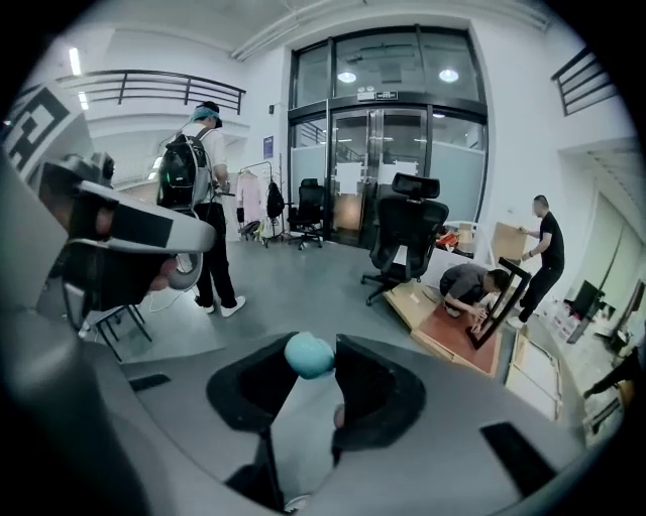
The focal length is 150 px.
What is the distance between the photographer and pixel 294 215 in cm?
286.6

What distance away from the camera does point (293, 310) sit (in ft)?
4.28

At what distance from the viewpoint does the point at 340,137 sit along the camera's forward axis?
7.026ft

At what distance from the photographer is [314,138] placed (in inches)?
91.51

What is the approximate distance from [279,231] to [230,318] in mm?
1969

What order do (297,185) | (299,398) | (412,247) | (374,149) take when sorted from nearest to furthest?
(299,398)
(412,247)
(374,149)
(297,185)

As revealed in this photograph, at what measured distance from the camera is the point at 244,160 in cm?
281.9

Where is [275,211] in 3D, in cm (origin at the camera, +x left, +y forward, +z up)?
(80.2, 245.8, 84.3)

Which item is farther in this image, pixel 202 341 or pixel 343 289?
pixel 343 289

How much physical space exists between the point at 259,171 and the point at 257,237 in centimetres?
130.0

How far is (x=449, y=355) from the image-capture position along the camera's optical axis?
0.81 meters

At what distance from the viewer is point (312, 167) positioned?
254.3 cm

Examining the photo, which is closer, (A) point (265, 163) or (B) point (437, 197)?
(B) point (437, 197)

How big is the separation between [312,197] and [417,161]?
5.885ft

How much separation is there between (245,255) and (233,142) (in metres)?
2.91

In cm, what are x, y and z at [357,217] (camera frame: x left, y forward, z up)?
(-61.8, 255.8, 75.8)

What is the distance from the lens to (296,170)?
2703 millimetres

